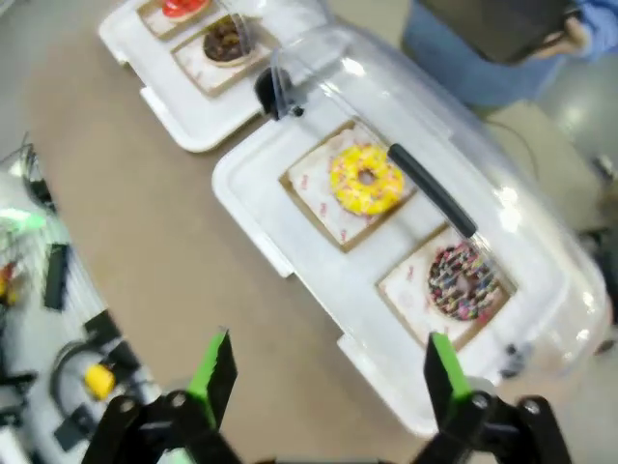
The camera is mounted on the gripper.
Taking depth into account, what's the distance between pixel x=202, y=308 and pixel x=44, y=205, in centimetres? 53.5
does the camera sit more than 20 centimeters from pixel x=271, y=268
Answer yes or no. Yes
Can you tell how far pixel x=536, y=292 is from the camera, in centimetres? 23.8
Check if pixel x=44, y=205 is closer to camera than pixel x=157, y=179. Answer yes or no. No
Give the depth of pixel x=519, y=253 relative to the camera. Answer in centimetres. 24.5
Pixel x=127, y=289 — depth, in centimetres? 45.9
Find the distance between pixel x=202, y=308 and the camera. Answer in centimetres. 44.7
